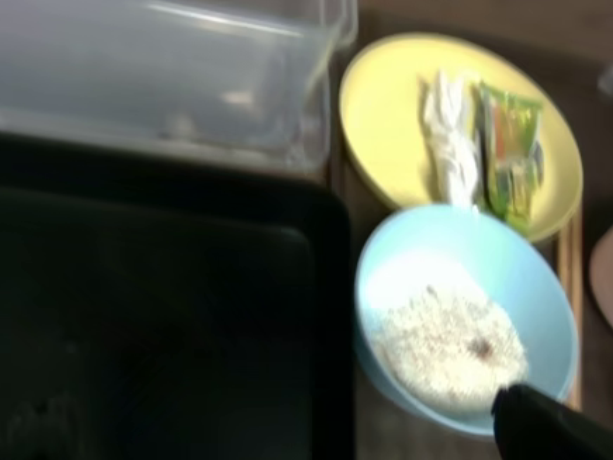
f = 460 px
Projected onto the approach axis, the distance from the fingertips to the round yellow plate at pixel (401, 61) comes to 31.1 cm.
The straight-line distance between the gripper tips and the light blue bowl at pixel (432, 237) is 20.1 cm.
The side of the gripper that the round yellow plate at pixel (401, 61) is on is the right.
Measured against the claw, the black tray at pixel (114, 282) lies left.
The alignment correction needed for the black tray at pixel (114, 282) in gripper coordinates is 9.1 cm left and 5.2 cm down.
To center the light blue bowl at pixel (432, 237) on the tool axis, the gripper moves 8.8 cm right and 4.2 cm down.
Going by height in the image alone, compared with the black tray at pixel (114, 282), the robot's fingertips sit lower.
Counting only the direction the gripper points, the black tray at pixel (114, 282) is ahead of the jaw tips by 14.1 cm.
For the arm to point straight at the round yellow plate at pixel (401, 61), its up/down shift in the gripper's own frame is 4.7 cm up.
